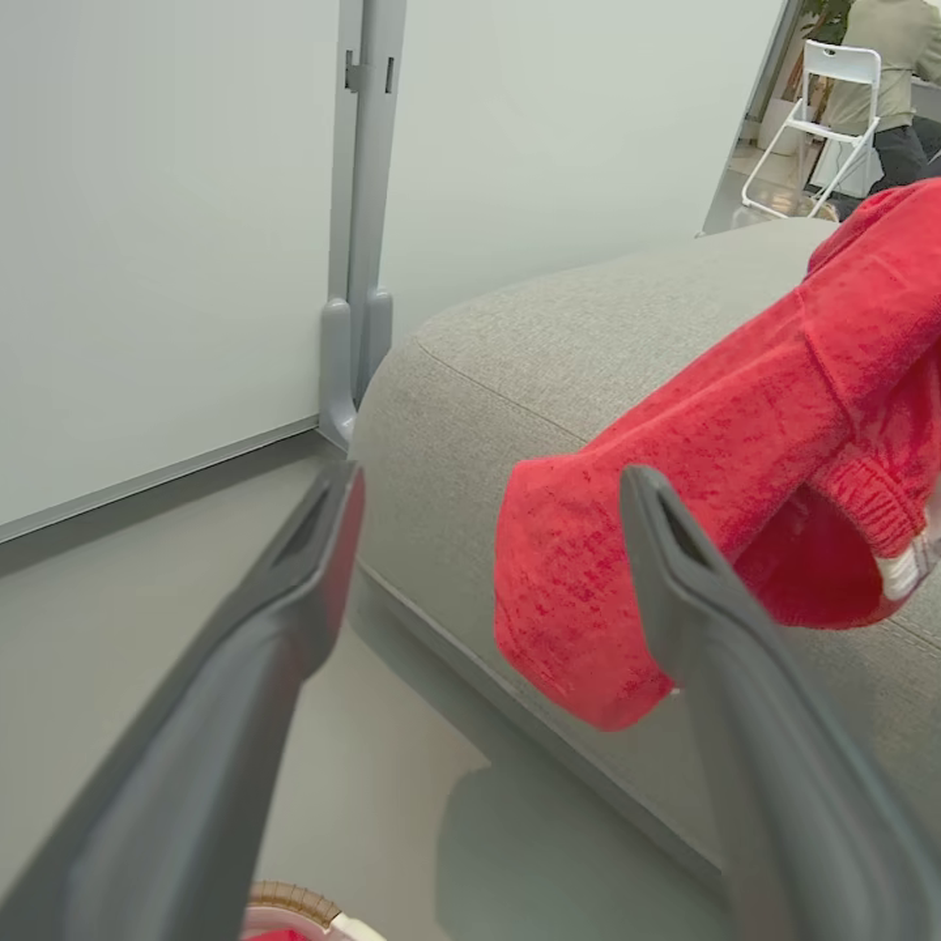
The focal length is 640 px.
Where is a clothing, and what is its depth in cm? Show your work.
Pixel: (891, 422)
Edge pixels: (742, 326), (900, 602)
Span in the image = √((900 − 742)² + (602 − 326)²) = 318 px
Actual span ≈ 10.2 cm
Depth = focal length × actual span / span in the image = 640 × 10.2 / 318 = 20.5 cm
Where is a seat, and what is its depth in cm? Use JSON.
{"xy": [839, 63], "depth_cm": 254.1}
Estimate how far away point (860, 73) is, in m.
2.49
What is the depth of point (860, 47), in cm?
258.1
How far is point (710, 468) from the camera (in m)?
0.20
